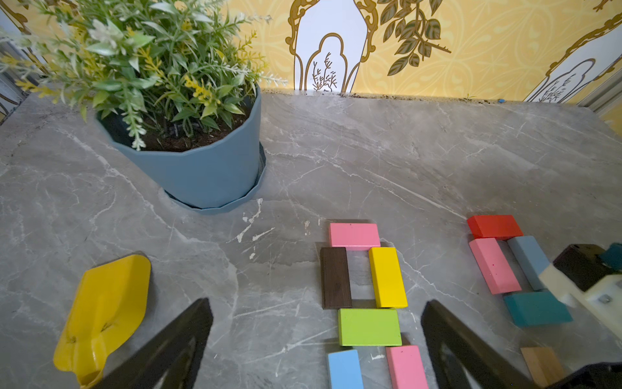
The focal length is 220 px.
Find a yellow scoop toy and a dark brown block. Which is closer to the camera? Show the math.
Yellow scoop toy: at (109, 307), depth: about 19.3 cm
Dark brown block: at (333, 260), depth: about 24.6 cm
Compare the depths: 19.3 < 24.6
Closer: yellow scoop toy
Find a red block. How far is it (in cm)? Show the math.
Location: (500, 227)
Endpoints: (469, 227), (519, 227)
Size in pixels = 519 - 469 = 50 px
Actual size: about 6.5 cm
Distance from the camera = focal length * actual size / size in pixels = 220 * 6.5 / 50 = 28.6 cm
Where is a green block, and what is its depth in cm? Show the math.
Location: (368, 327)
Endpoints: (339, 327), (399, 327)
Size in pixels = 399 - 339 = 60 px
Actual size: about 6.1 cm
Distance from the camera = focal length * actual size / size in pixels = 220 * 6.1 / 60 = 22.4 cm
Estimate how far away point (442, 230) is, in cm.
29.7
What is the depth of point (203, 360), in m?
0.201
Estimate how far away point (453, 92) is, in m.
0.490
